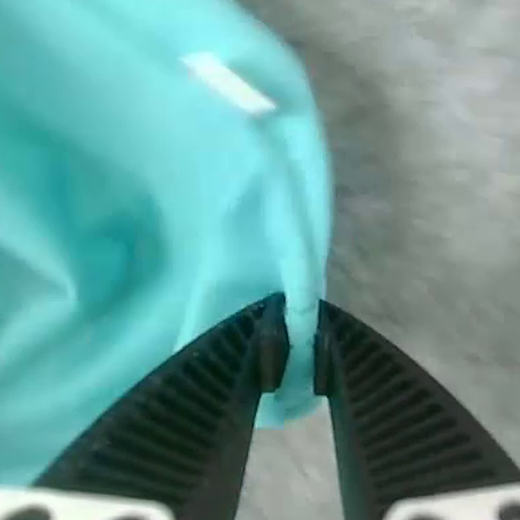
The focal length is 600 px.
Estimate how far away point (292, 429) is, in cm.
17.2
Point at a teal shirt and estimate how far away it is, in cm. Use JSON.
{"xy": [99, 203], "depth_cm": 14.0}
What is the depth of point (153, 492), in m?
0.080
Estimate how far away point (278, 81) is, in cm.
12.8
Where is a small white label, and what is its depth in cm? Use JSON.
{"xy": [203, 65], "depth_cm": 12.6}
